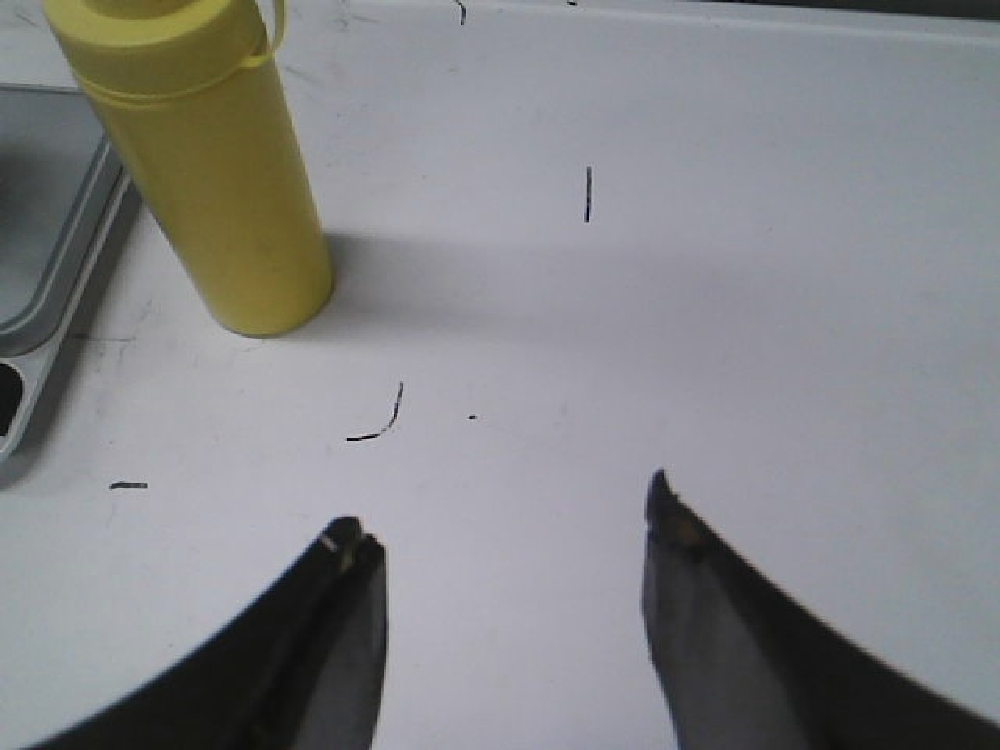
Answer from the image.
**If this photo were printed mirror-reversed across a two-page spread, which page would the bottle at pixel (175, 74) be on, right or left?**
right

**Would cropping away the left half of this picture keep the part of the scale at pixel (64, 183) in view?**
no

